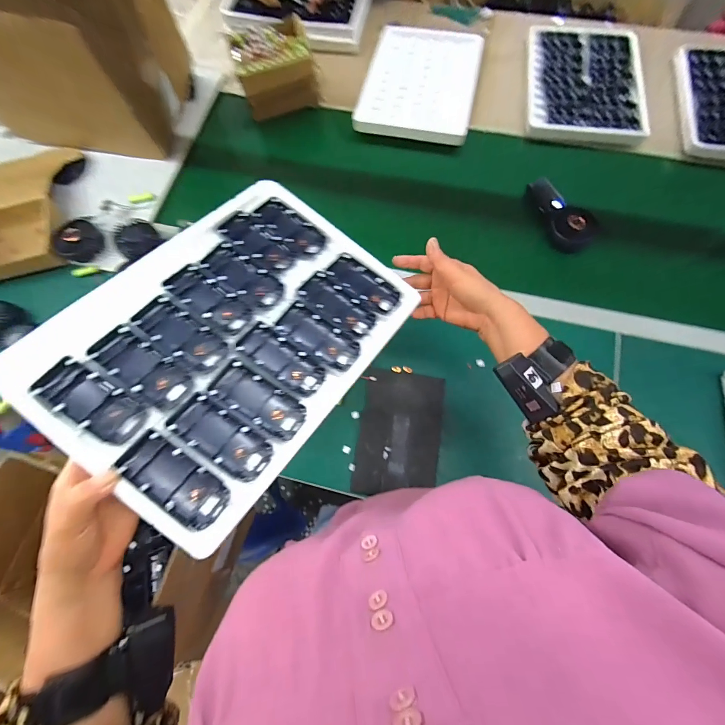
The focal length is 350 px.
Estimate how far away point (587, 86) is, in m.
0.77
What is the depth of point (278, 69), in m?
0.72
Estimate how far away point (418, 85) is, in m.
0.79
